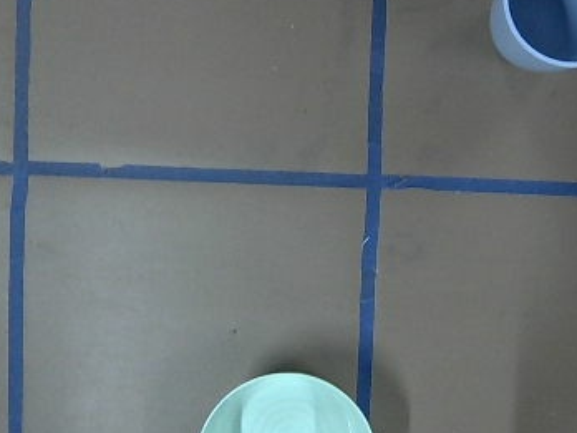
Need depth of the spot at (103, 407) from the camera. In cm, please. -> 56.3cm
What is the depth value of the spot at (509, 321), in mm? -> 534mm
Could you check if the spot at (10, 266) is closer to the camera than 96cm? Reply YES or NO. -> YES
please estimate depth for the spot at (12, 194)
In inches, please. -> 21.9in
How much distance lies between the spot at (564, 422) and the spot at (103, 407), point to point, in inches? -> 13.0in
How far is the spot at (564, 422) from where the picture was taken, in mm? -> 537mm
